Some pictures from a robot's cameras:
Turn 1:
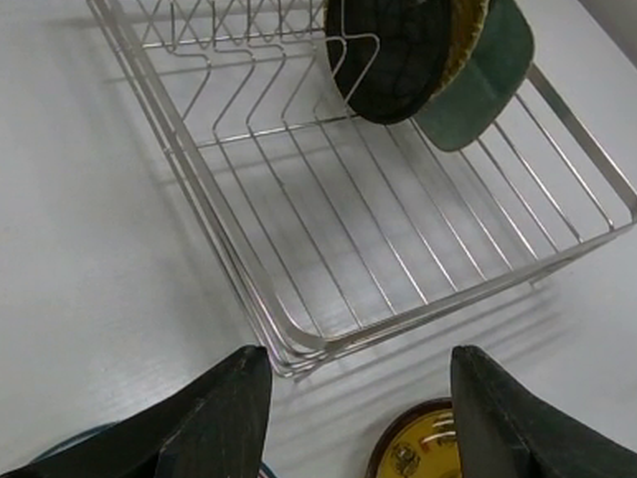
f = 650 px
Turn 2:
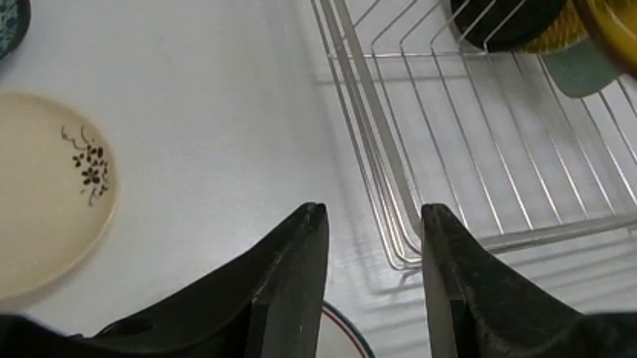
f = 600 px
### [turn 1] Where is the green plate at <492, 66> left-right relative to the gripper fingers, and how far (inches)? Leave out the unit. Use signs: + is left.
-3.6

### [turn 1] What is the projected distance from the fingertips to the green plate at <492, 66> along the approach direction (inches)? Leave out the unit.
14.5

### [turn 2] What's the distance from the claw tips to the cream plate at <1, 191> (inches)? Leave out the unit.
13.7

